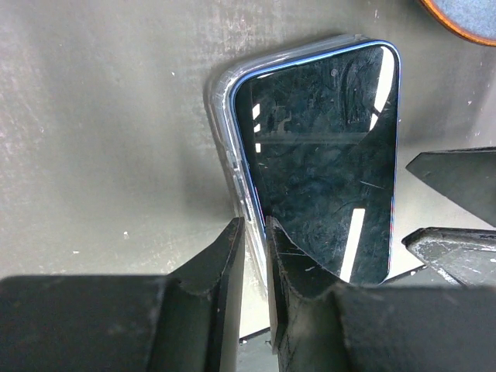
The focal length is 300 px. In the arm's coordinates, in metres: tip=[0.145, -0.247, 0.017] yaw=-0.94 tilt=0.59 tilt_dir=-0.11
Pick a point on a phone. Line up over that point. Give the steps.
Phone: pixel (304, 116)
Going straight down, the gripper lands at: (253, 225)
Gap right in the picture ≈ 0.018 m
Gap up in the picture ≈ 0.054 m
Picture right, in the arm's axes = (cos(yaw), sin(yaw)) = (cos(-0.94), sin(-0.94)) = (0.590, -0.808)
Picture up, in the arm's axes = (-sin(yaw), cos(yaw)) = (0.808, 0.590)
Move = gap right · picture right + gap up · picture up = 0.018 · (0.590, -0.808) + 0.054 · (0.808, 0.590) = (0.054, 0.017) m
New position = tip + move = (0.145, -0.247) + (0.054, 0.017) = (0.199, -0.230) m
Length of the move = √(0.054² + 0.017²) = 0.057 m
Lined up before the move (within 0.02 m)? 0.057 ≥ 0.02, so no
